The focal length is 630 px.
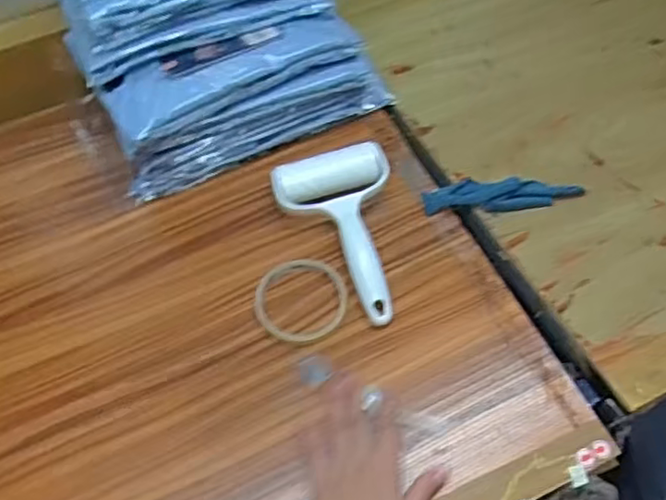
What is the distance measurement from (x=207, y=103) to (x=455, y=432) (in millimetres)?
369

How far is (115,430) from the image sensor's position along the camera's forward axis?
0.552 meters

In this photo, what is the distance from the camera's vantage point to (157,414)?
55.5 centimetres

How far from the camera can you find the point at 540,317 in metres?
0.585

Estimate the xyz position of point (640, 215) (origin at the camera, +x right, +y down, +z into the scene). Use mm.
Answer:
(306, -34, 621)

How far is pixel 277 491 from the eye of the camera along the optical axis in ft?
1.637

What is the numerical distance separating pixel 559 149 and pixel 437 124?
0.132 meters

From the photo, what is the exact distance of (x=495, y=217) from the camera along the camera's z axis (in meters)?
0.619

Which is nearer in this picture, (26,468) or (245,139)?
(26,468)

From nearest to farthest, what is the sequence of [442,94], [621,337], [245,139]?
[621,337] → [245,139] → [442,94]

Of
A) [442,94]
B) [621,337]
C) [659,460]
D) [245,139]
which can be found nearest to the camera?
[621,337]

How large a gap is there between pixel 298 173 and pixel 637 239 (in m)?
0.337

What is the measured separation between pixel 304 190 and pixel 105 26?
23.0 centimetres

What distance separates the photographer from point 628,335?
549 millimetres

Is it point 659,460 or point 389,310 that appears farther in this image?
point 659,460

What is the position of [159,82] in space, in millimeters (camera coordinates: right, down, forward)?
(-165, -158, 608)

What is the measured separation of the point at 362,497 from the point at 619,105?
0.523 m

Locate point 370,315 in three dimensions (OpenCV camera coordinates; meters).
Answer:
(0.035, 0.060, 0.569)

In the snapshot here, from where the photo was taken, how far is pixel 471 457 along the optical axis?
511 mm

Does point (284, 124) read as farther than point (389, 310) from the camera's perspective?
Yes

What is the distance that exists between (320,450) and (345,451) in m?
0.020

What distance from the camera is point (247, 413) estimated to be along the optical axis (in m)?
0.539

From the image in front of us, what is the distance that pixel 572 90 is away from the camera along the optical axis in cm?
72.0
